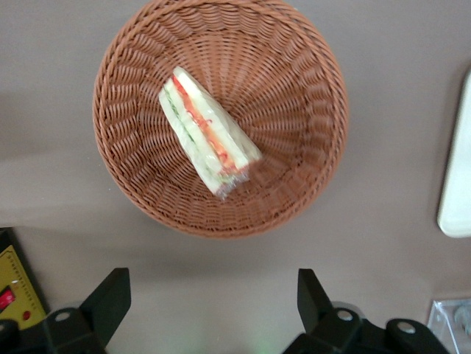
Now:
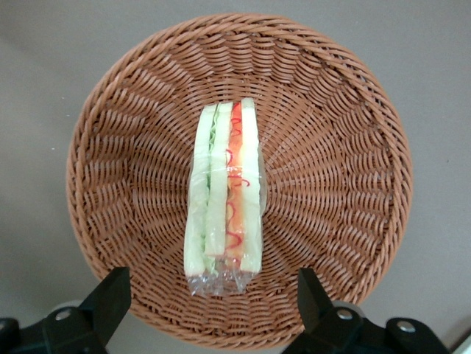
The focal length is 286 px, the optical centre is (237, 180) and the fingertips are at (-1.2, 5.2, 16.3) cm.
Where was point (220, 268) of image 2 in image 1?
[227, 176]
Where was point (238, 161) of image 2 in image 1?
[196, 112]
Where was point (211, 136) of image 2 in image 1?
[174, 110]
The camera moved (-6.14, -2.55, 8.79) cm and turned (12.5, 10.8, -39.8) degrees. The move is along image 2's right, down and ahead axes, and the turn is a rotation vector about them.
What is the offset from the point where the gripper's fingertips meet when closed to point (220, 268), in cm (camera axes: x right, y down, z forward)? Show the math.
Same point in image 1: (227, 176)
Lens distortion: small
Corrected for the turn = (227, 176) rotated by (-12.5, -10.8, 39.8) degrees = (159, 211)
Shift in x = 159 − 220 = -61 px
Pixels from centre = 159 − 237 = -78 px
Depth = (focal length × move right − pixels from centre × move ahead) ÷ shift = (286 × (-6.14) − (-78) × 8.79) ÷ (-61) = (-1756.04 − (-685.62)) ÷ (-61) = -1070.42 ÷ (-61) = 17.5 cm
Right of the camera = (x − centre x) × depth ÷ focal length = (220 − 237) × 17.5 ÷ 286 = -1.0 cm
Down from the camera = (y − centre y) × depth ÷ focal length = (268 − 180) × 17.5 ÷ 286 = 5.4 cm
Offset = (right, down, depth) − fingertips = (-1.0, 5.4, 17.5) − (-1.2, 5.2, 16.3) = (0.2, 0.2, 1.2) cm
If I closed now, would that point be between the fingertips? maybe
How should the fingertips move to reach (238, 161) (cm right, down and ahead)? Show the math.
Same point in image 1: (196, 112)
Lens distortion: small
Corrected for the turn = (196, 112) rotated by (-12.5, -10.8, 39.8) degrees = (179, 142)
Shift in x = 179 − 238 = -59 px
Pixels from centre = 179 − 237 = -58 px
Depth = (focal length × move right − pixels from centre × move ahead) ÷ shift = (286 × (-6.14) − (-58) × 8.79) ÷ (-59) = (-1756.04 − (-509.82)) ÷ (-59) = -1246.22 ÷ (-59) = 21.1 cm
Right of the camera = (x − centre x) × depth ÷ focal length = (238 − 237) × 21.1 ÷ 286 = 0.1 cm
Down from the camera = (y − centre y) × depth ÷ focal length = (161 − 180) × 21.1 ÷ 286 = -1.4 cm
Offset = (right, down, depth) − fingertips = (0.1, -1.4, 21.1) − (-1.2, 5.2, 16.3) = (1.3, -6.6, 4.8) cm
If I closed now, would that point be between the fingertips? no
